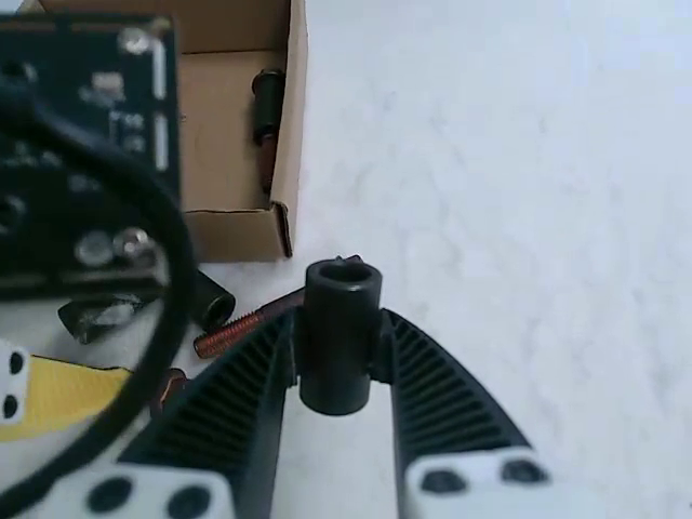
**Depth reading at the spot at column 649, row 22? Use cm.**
~33.0 centimeters

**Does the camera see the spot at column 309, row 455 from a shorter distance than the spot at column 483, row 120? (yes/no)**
yes

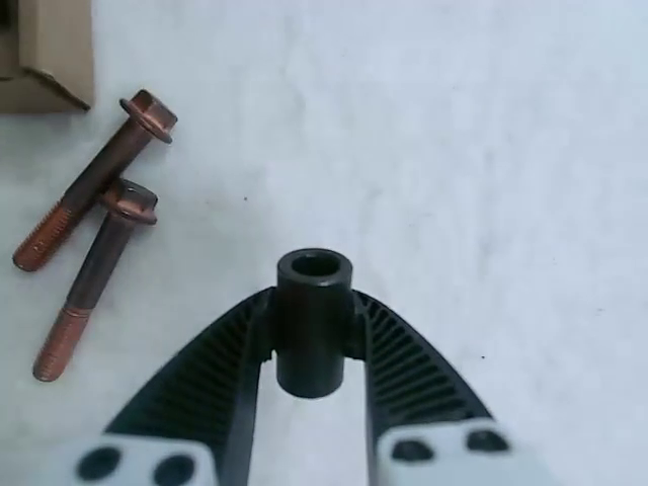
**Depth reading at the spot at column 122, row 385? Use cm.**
~16.8 centimeters

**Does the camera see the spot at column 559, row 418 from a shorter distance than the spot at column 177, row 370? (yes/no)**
no

